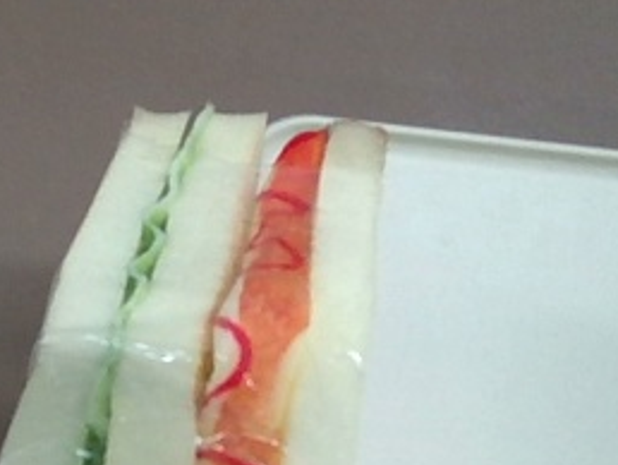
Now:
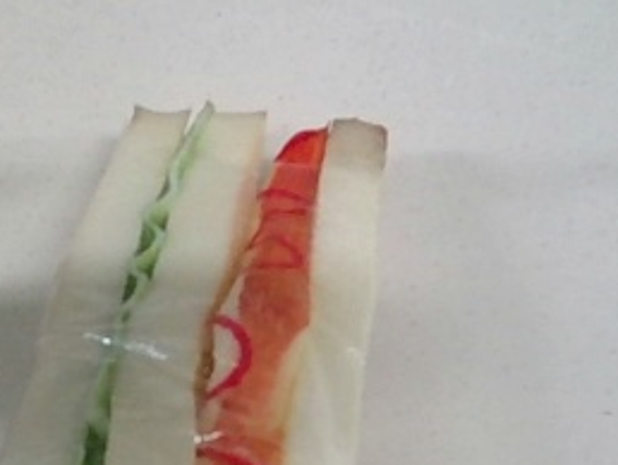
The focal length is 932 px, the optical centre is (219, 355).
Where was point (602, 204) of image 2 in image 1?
[593, 387]
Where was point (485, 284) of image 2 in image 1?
[528, 422]
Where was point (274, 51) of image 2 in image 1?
[431, 287]
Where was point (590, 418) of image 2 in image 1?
out of view
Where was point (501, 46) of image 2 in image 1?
[548, 299]
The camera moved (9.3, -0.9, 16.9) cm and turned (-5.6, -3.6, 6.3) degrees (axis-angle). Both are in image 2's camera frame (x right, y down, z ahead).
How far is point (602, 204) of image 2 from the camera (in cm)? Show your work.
Match in image 1: (593, 387)
Lens distortion: small
Corrected for the turn = (593, 387) rotated by (5.6, 3.6, -6.3) degrees = (661, 250)
Parallax in x = 661 - 602 = 59 px
Pixels from centre = 661 - 219 = 442 px
Depth = (focal length × move right - pixels from centre × move ahead) / parallax = (932 × 9.3 - 442 × 16.9) / 59 = (8667.6 - 7469.8) / 59 = 1197.8 / 59 = 20.3 cm
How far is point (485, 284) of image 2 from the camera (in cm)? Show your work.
Match in image 1: (528, 422)
Lens distortion: small
Corrected for the turn = (528, 422) rotated by (5.6, 3.6, -6.3) degrees = (595, 293)
Parallax in x = 595 - 485 = 110 px
Pixels from centre = 595 - 219 = 376 px
Depth = (focal length × move right - pixels from centre × move ahead) / parallax = (932 × 9.3 - 376 × 16.9) / 110 = (8667.6 - 6354.4) / 110 = 2313.2 / 110 = 21.0 cm
